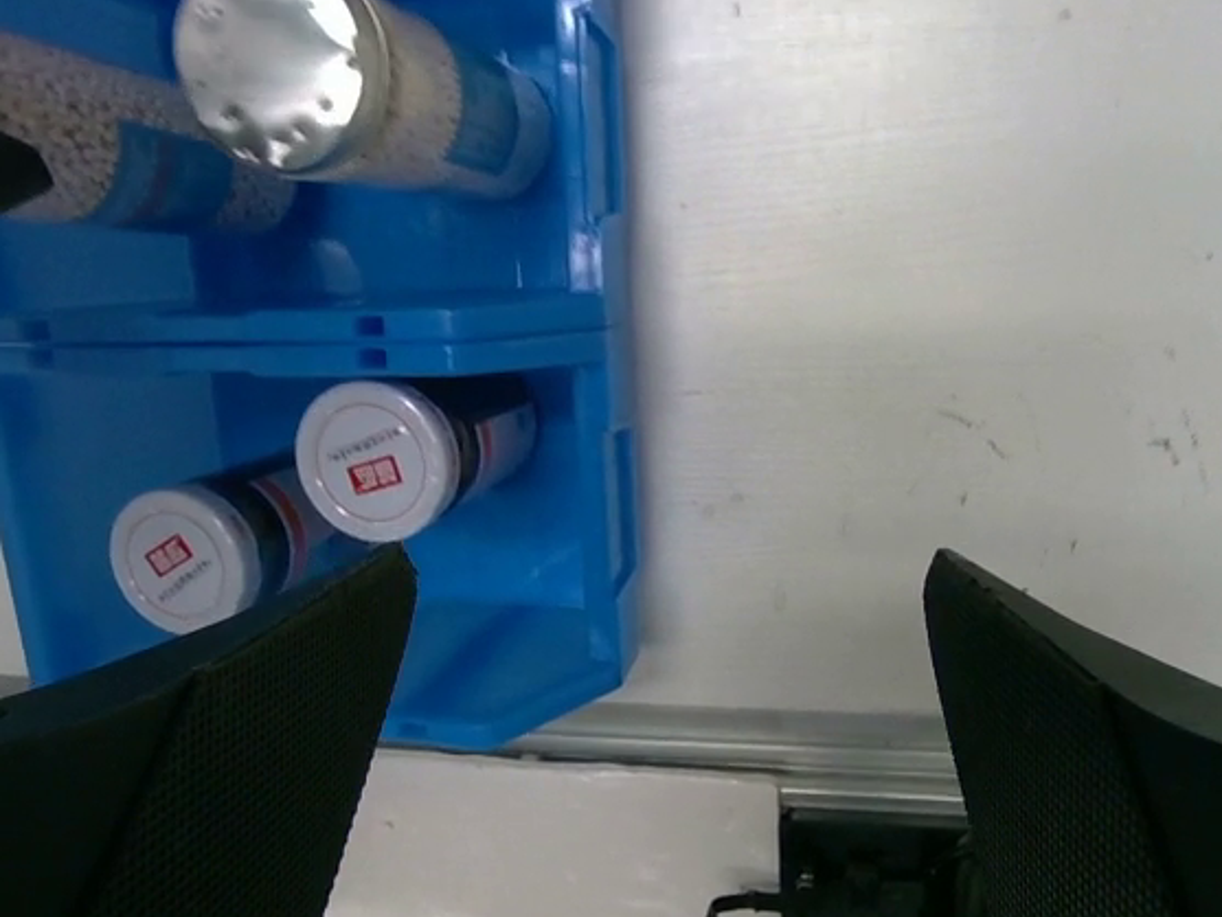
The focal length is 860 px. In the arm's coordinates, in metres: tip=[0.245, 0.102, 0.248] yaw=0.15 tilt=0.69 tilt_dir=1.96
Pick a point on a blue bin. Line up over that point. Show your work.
Blue bin: pixel (163, 358)
Going straight down, the gripper lands at: (794, 391)
Error right in the image ≈ -0.217 m
Error up in the image ≈ 0.020 m
Image right, in the arm's axes = (cos(yaw), sin(yaw)) = (cos(0.15), sin(0.15)) = (0.989, 0.149)
Image up, in the arm's axes = (-sin(yaw), cos(yaw)) = (-0.149, 0.989)
Move = error right · image right + error up · image up = -0.217 · (0.989, 0.149) + 0.020 · (-0.149, 0.989) = (-0.218, -0.013) m
Goal = tip + move = (0.245, 0.102) + (-0.218, -0.013) = (0.027, 0.089) m
Distance to move = √((-0.218)² + (-0.013)²) = 0.218 m
Lined up already (within 0.02 m)? 0.218 ≥ 0.02, so no
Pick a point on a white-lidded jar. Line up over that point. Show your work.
White-lidded jar: pixel (391, 455)
Going straight down, the gripper lands at: (794, 391)
Error right in the image ≈ -0.137 m
Error up in the image ≈ -0.015 m
Image right, in the arm's axes = (cos(yaw), sin(yaw)) = (cos(0.15), sin(0.15)) = (0.989, 0.149)
Image up, in the arm's axes = (-sin(yaw), cos(yaw)) = (-0.149, 0.989)
Move = error right · image right + error up · image up = -0.137 · (0.989, 0.149) + (-0.015) · (-0.149, 0.989) = (-0.133, -0.035) m
Goal = tip + move = (0.245, 0.102) + (-0.133, -0.035) = (0.112, 0.067) m
Distance to move = √((-0.133)² + (-0.035)²) = 0.138 m
Lined up already (within 0.02 m)? 0.138 ≥ 0.02, so no
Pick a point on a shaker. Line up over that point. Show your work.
Shaker: pixel (323, 84)
Going straight down, the gripper lands at: (794, 391)
Error right in the image ≈ -0.115 m
Error up in the image ≈ 0.099 m
Image right, in the arm's axes = (cos(yaw), sin(yaw)) = (cos(0.15), sin(0.15)) = (0.989, 0.149)
Image up, in the arm's axes = (-sin(yaw), cos(yaw)) = (-0.149, 0.989)
Move = error right · image right + error up · image up = -0.115 · (0.989, 0.149) + 0.099 · (-0.149, 0.989) = (-0.128, 0.081) m
Goal = tip + move = (0.245, 0.102) + (-0.128, 0.081) = (0.117, 0.183) m
Distance to move = √((-0.128)² + 0.081²) = 0.151 m
Lined up already (within 0.02 m)? 0.151 ≥ 0.02, so no
